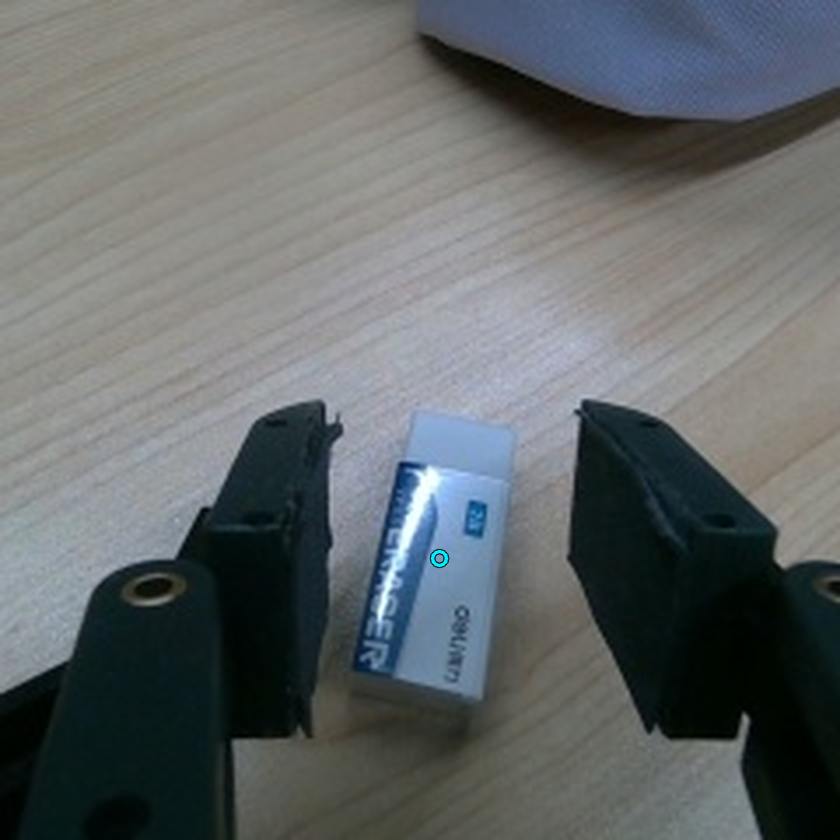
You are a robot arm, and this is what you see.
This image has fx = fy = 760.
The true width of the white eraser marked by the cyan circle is 1.8 centimeters.
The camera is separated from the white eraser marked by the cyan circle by 10.8 centimeters.
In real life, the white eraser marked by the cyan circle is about 4.3 centimeters long.
